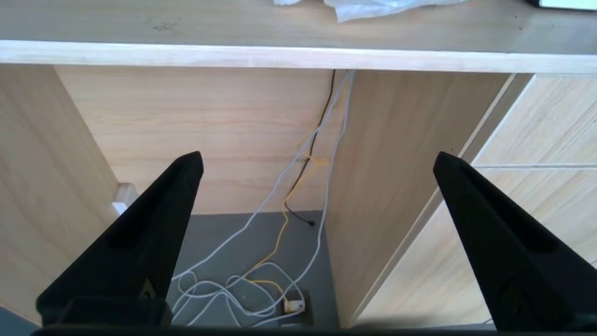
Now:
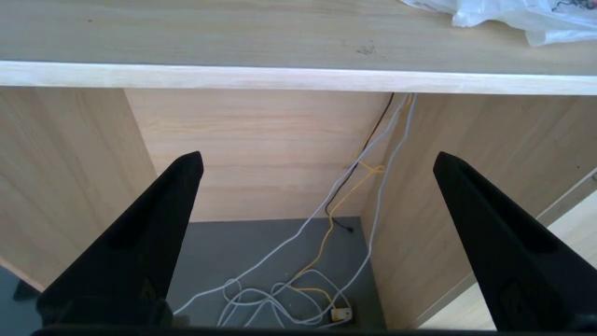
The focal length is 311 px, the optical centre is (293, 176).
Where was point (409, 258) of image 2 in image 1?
[352, 249]
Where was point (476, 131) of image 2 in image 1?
[391, 119]
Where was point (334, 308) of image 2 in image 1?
[286, 300]
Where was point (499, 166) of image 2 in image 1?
[405, 153]
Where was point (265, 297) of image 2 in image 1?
[219, 289]
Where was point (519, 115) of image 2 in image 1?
[417, 101]
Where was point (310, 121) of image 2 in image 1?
[255, 114]
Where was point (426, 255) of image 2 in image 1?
[362, 245]
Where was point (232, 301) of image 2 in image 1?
[186, 293]
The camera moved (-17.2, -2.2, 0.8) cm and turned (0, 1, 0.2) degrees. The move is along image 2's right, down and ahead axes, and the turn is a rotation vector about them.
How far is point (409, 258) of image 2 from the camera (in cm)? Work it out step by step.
In image 1: (352, 249)
Lens distortion: small
Without the rotation = (352, 249) rotated by (0, -1, -0.2) degrees = (347, 249)
Shift in x = 347 - 409 = -62 px
Pixels from centre = 347 - 293 = 54 px
Depth = (focal length * move right - pixels from centre * move ahead) / shift = (311 * (-17.2) - 54 * 0.8) / (-62) = (-5349.2 - 43.2) / (-62) = -5392.4 / (-62) = 87.0 cm
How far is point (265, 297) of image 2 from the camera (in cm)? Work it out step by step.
In image 1: (219, 289)
Lens distortion: small
Without the rotation = (219, 289) rotated by (0, -1, -0.2) degrees = (214, 290)
Shift in x = 214 - 265 = -51 px
Pixels from centre = 214 - 293 = -79 px
Depth = (focal length * move right - pixels from centre * move ahead) / shift = (311 * (-17.2) - (-79) * 0.8) / (-51) = (-5349.2 - (-63.2)) / (-51) = -5286 / (-51) = 103.6 cm
